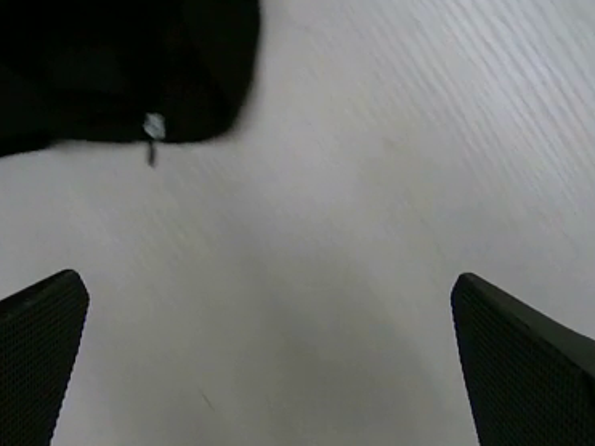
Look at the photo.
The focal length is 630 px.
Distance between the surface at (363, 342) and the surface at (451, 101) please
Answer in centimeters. 11.5 cm
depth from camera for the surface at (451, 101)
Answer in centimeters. 27.2 cm
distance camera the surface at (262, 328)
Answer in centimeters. 29.5 cm
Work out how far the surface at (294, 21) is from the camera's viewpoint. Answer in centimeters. 27.9 cm
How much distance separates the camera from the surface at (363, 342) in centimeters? 28.9 cm
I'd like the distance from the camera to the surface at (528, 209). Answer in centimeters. 27.2 cm
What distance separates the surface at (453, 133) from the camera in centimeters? 27.4 cm
